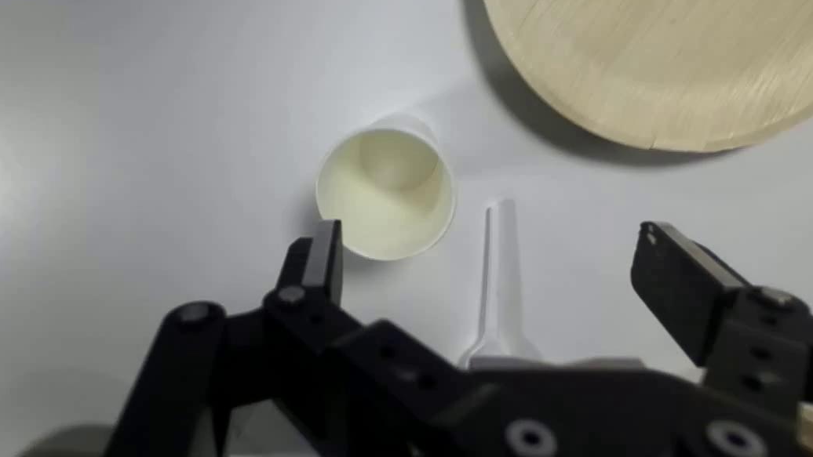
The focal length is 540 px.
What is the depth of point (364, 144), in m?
0.361
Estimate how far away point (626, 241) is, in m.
0.378
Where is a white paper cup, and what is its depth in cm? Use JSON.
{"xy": [388, 198], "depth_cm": 37.2}
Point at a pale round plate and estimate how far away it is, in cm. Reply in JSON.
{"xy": [671, 10], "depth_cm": 32.5}
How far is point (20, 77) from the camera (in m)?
0.391
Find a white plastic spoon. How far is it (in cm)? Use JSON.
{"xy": [502, 277], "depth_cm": 39.8}
